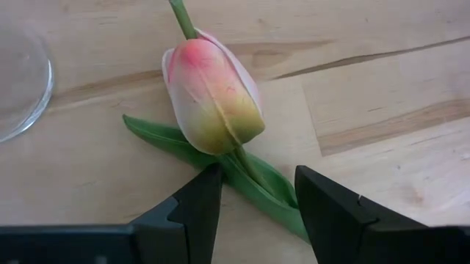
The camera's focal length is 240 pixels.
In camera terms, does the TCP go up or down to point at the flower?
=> up
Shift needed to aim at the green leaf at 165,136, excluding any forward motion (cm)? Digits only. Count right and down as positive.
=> [-4.2, -1.9]
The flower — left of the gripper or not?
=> Yes.
